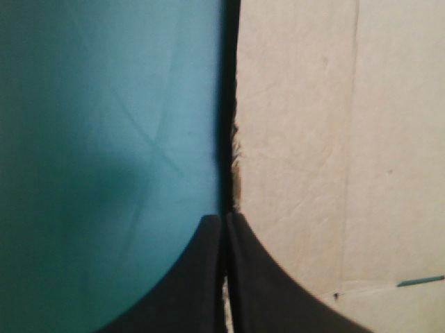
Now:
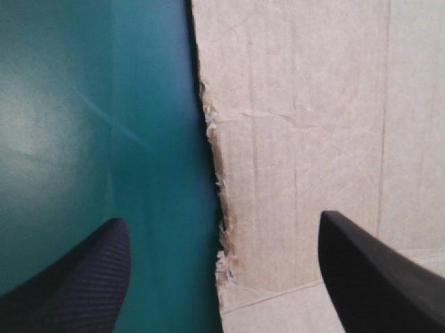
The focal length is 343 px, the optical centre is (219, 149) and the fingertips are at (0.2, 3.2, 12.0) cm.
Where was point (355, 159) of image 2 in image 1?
[329, 201]
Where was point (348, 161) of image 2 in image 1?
[324, 201]
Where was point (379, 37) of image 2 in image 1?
[347, 116]
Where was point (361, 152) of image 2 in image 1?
[333, 197]
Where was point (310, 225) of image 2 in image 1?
[297, 250]
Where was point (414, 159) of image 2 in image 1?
[365, 207]
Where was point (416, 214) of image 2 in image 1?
[367, 250]
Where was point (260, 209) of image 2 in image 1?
[263, 232]
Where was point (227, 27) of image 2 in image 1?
[255, 90]
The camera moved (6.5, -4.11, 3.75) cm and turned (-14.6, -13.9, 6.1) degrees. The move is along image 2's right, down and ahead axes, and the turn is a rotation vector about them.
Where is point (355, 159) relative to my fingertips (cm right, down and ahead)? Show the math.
In image 1: (329, 201)
Lens distortion: small
Corrected for the turn = (329, 201) rotated by (14.6, 13.9, -6.1) degrees = (431, 95)
Shift in x = 431 - 355 = 76 px
Pixels from centre = 431 - 219 = 212 px
Depth = (focal length * move right - pixels from centre * move ahead) / shift = (343 * 6.5 - 212 * 3.75) / 76 = (2229.5 - 795) / 76 = 1434.5 / 76 = 18.9 cm
Right of the camera = (x - centre x) * depth / focal length = (355 - 219) * 18.9 / 343 = 7.5 cm
Down from the camera = (y - centre y) * depth / focal length = (159 - 149) * 18.9 / 343 = 0.6 cm
Offset = (right, down, depth) - fingertips = (7.5, 0.6, 18.9) - (0.2, 3.2, 12.0) = (7.3, -2.6, 6.9) cm
Is that point where the fingertips would close? no
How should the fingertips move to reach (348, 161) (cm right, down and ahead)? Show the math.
In image 1: (324, 201)
Lens distortion: small
Corrected for the turn = (324, 201) rotated by (14.6, 13.9, -6.1) degrees = (425, 96)
Shift in x = 425 - 348 = 77 px
Pixels from centre = 425 - 219 = 206 px
Depth = (focal length * move right - pixels from centre * move ahead) / shift = (343 * 6.5 - 206 * 3.75) / 77 = (2229.5 - 772.5) / 77 = 1457 / 77 = 18.9 cm
Right of the camera = (x - centre x) * depth / focal length = (348 - 219) * 18.9 / 343 = 7.1 cm
Down from the camera = (y - centre y) * depth / focal length = (161 - 149) * 18.9 / 343 = 0.7 cm
Offset = (right, down, depth) - fingertips = (7.1, 0.7, 18.9) - (0.2, 3.2, 12.0) = (6.9, -2.5, 6.9) cm
Is that point where the fingertips would close? no
